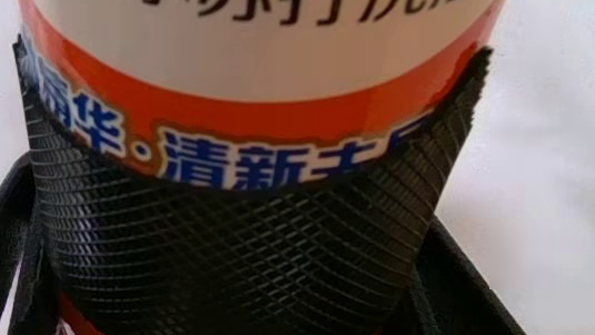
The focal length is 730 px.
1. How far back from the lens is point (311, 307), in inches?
3.4 inches
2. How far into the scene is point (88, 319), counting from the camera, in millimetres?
92 millimetres
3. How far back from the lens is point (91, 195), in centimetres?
7.7 centimetres
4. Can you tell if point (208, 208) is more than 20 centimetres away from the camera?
no
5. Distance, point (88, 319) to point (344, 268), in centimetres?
3.4 centimetres
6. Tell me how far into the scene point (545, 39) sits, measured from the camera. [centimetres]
36.8 centimetres
